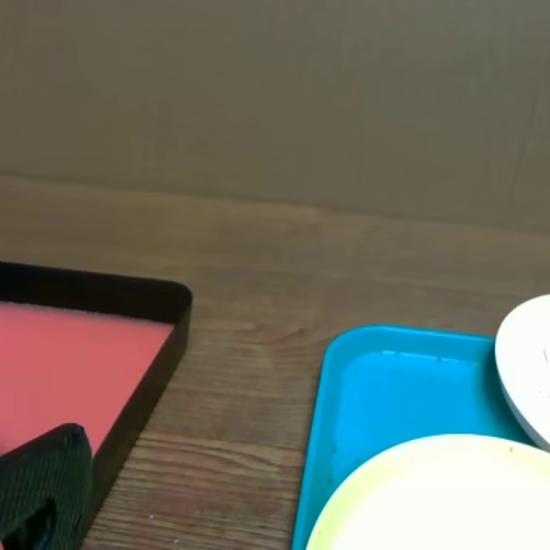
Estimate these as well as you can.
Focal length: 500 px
[request] Please estimate how far the tray near (408, 384) lies ahead of the gripper tips along its pointing axis.
[reply] 210 millimeters
[request] left or right to line up w/ the tray near (408, 384)?
[reply] right
